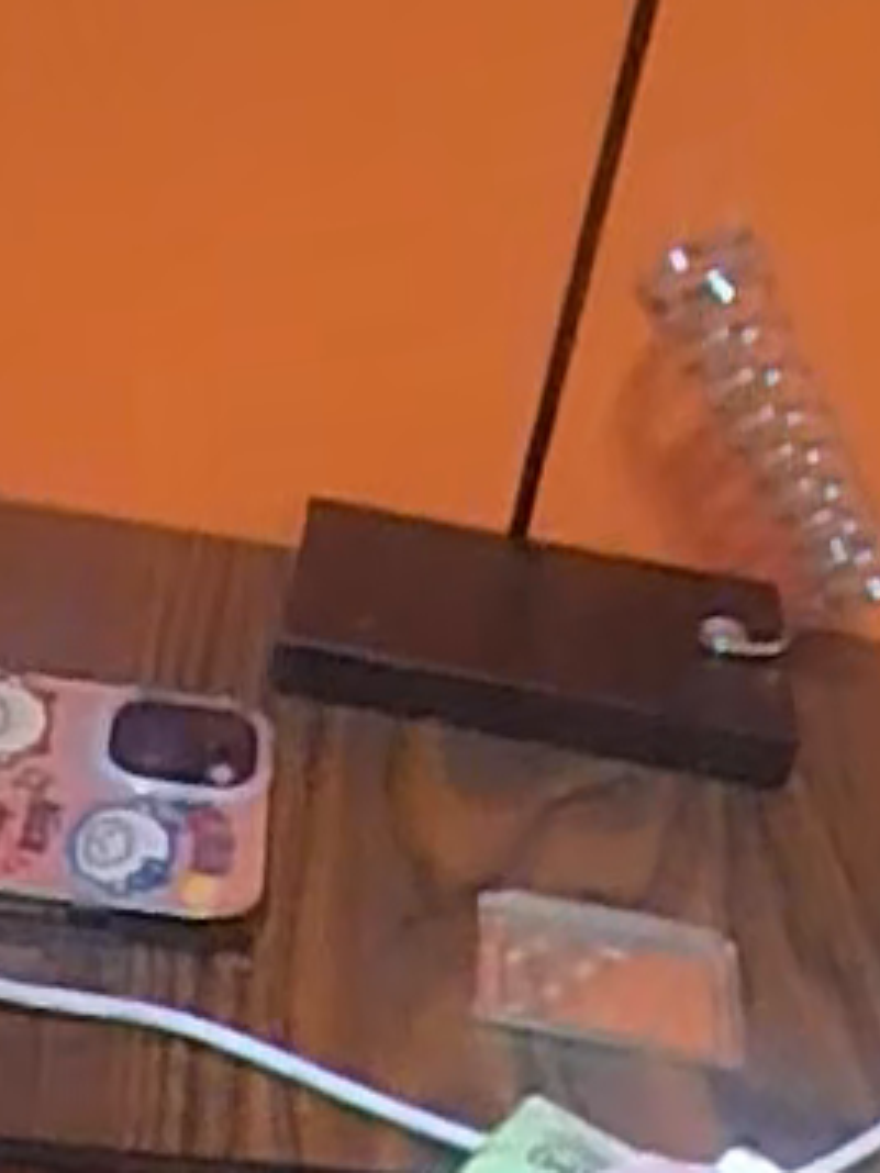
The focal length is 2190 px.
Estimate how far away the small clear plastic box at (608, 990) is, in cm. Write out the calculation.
Edges: (474, 952), (742, 1004)
Actual size ≈ 5.2 cm
Size in the image = sqrt((742 - 474)^2 + (1004 - 952)^2) = 273 px
Depth = focal length * actual size / size in the image = 2190 * 5.2 / 273 = 41.7 cm
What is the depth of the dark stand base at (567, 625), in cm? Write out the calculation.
Edges: (285, 592), (790, 690)
Actual size ≈ 11.9 cm
Size in the image = sqrt((790 - 285)^2 + (690 - 592)^2) = 514 px
Depth = focal length * actual size / size in the image = 2190 * 11.9 / 514 = 50.7 cm
